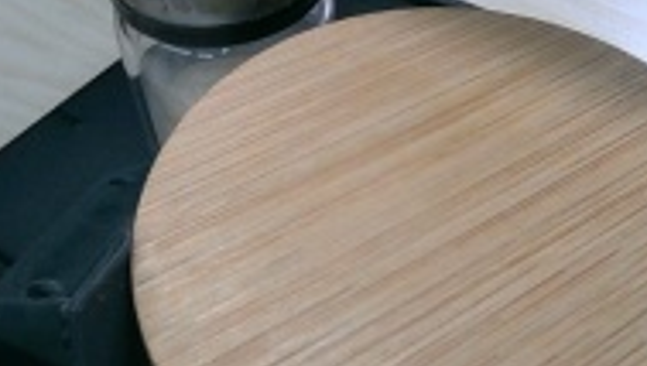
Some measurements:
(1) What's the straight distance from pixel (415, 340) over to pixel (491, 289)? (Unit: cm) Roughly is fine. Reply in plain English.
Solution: The direct distance between pixel (415, 340) and pixel (491, 289) works out to 1cm.
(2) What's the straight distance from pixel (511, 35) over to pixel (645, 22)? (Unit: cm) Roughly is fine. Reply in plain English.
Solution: The direct distance between pixel (511, 35) and pixel (645, 22) works out to 27cm.
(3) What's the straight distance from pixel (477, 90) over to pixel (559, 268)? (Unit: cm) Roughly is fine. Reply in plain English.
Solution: The direct distance between pixel (477, 90) and pixel (559, 268) works out to 2cm.
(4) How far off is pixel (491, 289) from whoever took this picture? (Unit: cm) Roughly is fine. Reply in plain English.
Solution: Measured from the camera, pixel (491, 289) is 7cm away.
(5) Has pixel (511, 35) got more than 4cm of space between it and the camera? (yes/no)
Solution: yes
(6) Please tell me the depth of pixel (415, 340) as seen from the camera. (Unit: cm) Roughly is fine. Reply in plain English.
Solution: The distance from the camera to pixel (415, 340) is 7cm.
